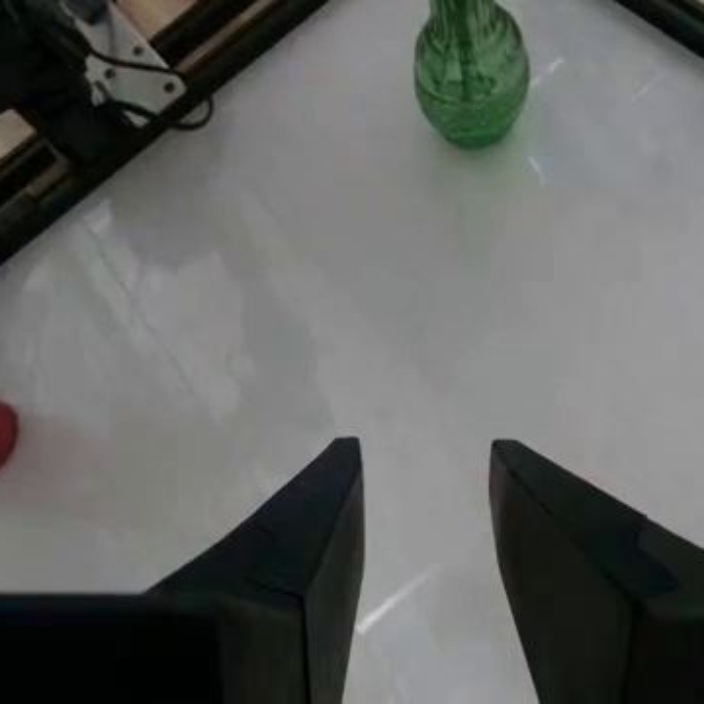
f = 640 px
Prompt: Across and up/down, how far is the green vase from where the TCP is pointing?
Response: Right 4.8 cm, up 8.5 cm

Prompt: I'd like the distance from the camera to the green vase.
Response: Approximately 38.0 cm

